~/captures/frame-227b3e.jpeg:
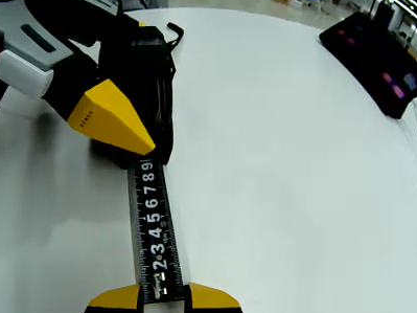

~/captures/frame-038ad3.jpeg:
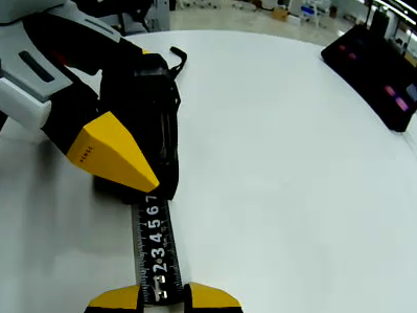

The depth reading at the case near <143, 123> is 12 cm.
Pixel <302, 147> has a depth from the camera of 21 cm.
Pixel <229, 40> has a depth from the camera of 39 cm.
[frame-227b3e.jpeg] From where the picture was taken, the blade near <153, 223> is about 12 cm away.
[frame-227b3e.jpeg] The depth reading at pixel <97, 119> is 11 cm.
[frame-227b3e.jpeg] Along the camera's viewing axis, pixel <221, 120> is 20 cm out.
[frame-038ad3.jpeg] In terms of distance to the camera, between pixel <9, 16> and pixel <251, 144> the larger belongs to pixel <251, 144>.
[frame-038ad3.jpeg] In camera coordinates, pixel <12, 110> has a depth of 8 cm.
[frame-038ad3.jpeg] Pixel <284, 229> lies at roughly 16 cm from the camera.
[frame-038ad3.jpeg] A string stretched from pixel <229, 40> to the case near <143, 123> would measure 35 cm.
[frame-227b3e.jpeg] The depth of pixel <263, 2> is 266 cm.
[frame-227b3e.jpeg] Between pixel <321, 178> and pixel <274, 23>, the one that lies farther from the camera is pixel <274, 23>.
